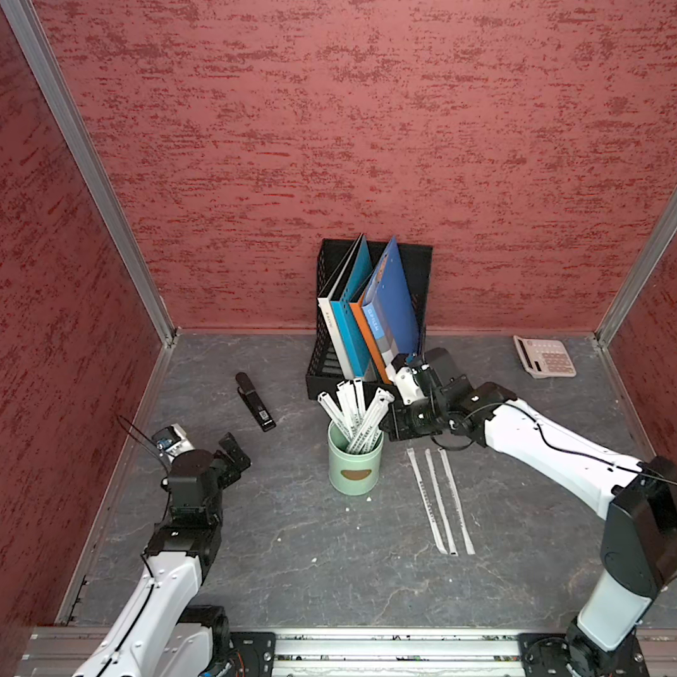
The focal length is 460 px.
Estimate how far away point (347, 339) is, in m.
0.927
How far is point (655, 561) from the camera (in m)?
0.463
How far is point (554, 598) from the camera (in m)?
0.824
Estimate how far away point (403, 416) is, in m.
0.764
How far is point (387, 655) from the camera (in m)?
0.768
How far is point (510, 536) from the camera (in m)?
0.891
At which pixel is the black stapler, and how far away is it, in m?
(246, 390), 1.065 m
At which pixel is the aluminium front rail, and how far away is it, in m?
(351, 662), 0.766 m
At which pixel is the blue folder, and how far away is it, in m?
(394, 315), 1.018 m
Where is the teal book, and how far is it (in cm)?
(343, 312), 87.9 cm
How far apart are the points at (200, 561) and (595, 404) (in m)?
0.926
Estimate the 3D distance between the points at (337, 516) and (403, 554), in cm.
14.7
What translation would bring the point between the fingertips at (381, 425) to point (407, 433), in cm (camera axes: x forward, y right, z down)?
-9.5, 4.0, 0.3
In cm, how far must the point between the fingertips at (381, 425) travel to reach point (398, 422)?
10.8
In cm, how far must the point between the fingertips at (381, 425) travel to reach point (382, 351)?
16.6
